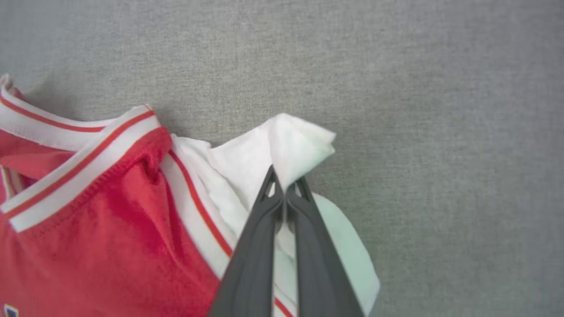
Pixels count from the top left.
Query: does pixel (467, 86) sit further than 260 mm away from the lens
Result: no
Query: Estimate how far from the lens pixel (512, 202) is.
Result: approx. 113 mm
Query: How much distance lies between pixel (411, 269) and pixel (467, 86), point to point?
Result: approx. 110 mm
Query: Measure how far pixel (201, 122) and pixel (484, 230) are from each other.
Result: approx. 180 mm
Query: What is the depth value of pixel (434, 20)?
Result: approx. 124 mm
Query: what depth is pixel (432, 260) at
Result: approx. 119 mm
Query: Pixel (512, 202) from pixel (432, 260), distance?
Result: approx. 55 mm
